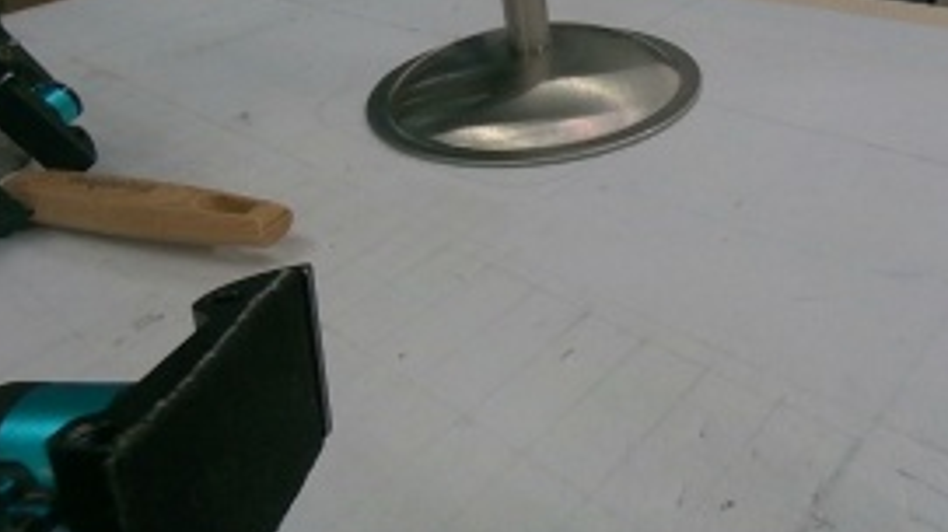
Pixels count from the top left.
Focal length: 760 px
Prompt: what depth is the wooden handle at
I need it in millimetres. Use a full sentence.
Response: The wooden handle appears at a camera distance of 253 mm.

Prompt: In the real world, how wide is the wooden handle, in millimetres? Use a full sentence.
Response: Width-wise, the wooden handle comes in at 19 mm.

